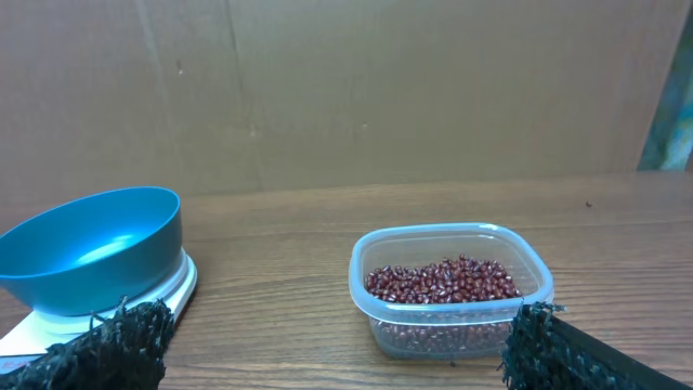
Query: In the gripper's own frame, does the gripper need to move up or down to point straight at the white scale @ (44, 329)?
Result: down
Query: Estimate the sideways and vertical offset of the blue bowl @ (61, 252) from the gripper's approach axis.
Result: 31.4 cm to the left, then 14.9 cm down
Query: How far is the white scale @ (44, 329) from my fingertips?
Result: about 37.0 cm
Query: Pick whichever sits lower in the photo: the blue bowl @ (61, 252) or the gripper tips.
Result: the gripper tips
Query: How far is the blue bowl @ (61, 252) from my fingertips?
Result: about 42.8 cm
